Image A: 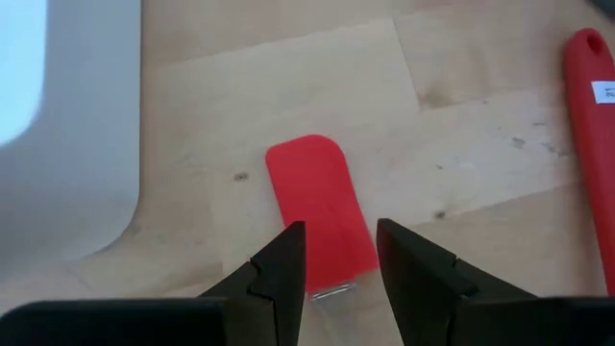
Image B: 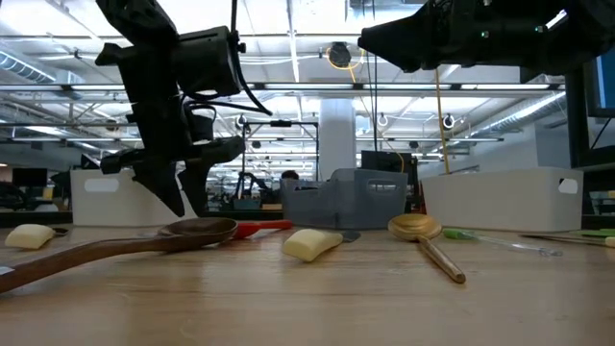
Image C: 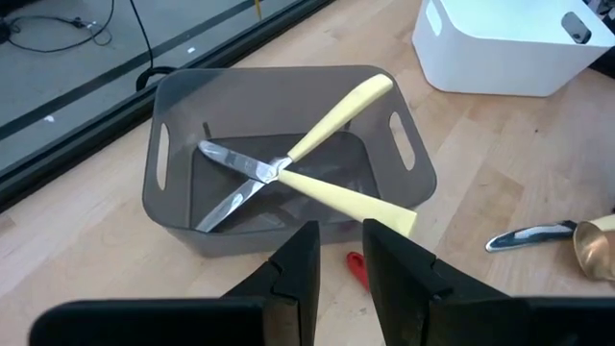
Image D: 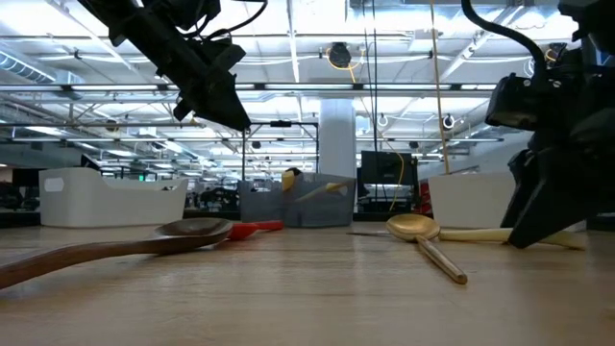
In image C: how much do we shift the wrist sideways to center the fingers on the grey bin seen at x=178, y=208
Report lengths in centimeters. Left: 11.7 cm.
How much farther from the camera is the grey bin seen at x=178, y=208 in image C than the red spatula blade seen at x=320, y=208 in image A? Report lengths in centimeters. 12.4 cm.
